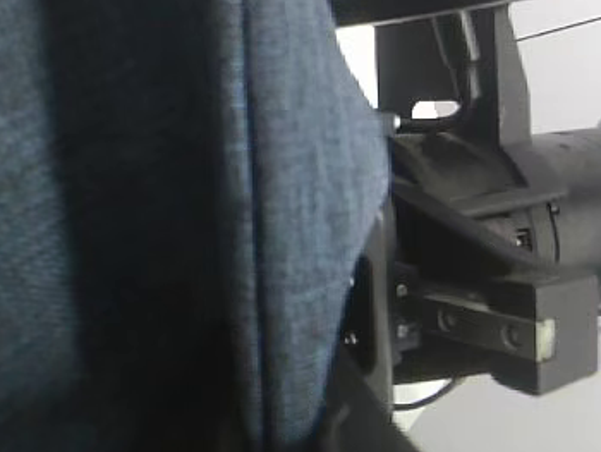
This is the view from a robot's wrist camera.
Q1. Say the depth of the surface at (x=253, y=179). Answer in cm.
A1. 8.9 cm

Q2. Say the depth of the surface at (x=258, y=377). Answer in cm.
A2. 9.2 cm

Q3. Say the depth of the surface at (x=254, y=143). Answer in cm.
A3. 8.8 cm

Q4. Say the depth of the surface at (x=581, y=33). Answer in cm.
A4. 99.1 cm

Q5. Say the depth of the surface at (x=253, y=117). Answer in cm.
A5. 8.8 cm

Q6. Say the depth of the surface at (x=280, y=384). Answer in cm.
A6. 9.1 cm

